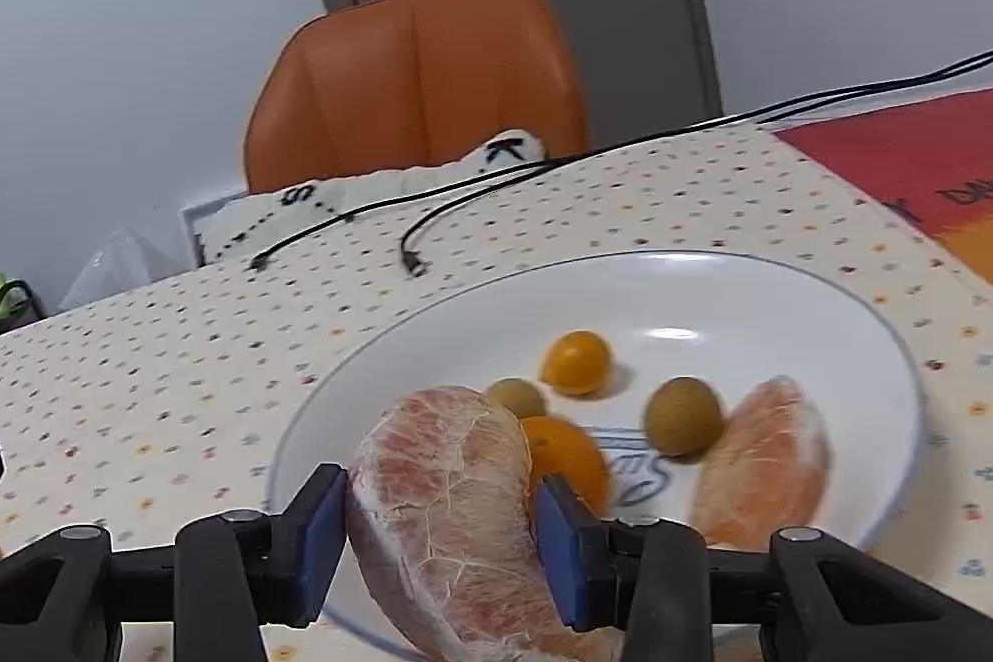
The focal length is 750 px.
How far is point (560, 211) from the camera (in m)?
0.485
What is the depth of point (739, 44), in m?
1.519
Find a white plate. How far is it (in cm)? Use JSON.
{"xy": [727, 319], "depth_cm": 27.1}
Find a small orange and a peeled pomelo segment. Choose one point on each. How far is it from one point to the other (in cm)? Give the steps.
Small orange: pixel (577, 364), depth ≈ 27.4 cm
Peeled pomelo segment: pixel (761, 482), depth ≈ 19.0 cm
Difference across the image ≈ 4.7 cm
Depth difference = 27.4 - 19.0 = 8.4 cm
Straight-line distance = sqrt(difference across the image^2 + depth difference^2) = sqrt(4.7^2 + 8.4^2) = 9.6 cm
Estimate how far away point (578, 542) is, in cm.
9.9
